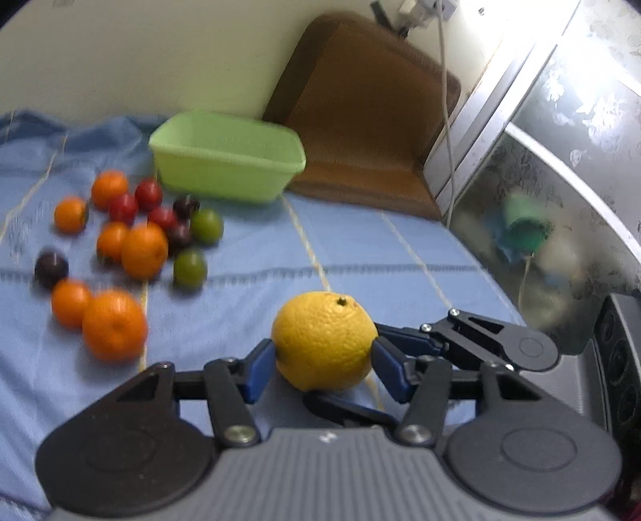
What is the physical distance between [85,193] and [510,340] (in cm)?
38.2

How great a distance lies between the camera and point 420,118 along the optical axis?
0.499m

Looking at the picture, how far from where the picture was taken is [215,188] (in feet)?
0.933

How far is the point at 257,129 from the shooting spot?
38.5 centimetres

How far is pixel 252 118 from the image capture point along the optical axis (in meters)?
0.400

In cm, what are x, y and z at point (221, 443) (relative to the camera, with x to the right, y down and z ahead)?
(-2.5, 3.9, 5.8)

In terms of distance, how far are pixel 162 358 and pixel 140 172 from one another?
0.789 feet

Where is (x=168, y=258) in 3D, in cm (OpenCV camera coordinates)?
(-12.7, -1.3, 21.2)

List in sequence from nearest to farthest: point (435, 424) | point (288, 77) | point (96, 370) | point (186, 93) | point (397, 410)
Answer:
point (435, 424) → point (96, 370) → point (397, 410) → point (186, 93) → point (288, 77)

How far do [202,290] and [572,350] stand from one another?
0.658m

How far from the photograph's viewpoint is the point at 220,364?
9.8 cm

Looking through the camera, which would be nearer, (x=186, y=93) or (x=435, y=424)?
(x=435, y=424)

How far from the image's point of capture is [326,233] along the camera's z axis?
0.333 m

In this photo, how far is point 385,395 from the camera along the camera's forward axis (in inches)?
8.23

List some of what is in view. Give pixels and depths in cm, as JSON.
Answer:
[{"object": "green tub", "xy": [228, 160], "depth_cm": 25.7}, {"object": "blue bedsheet", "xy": [360, 249], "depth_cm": 33.7}]

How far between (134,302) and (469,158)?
67.9 centimetres

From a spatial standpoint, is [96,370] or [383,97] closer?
[96,370]

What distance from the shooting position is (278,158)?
1.268 ft
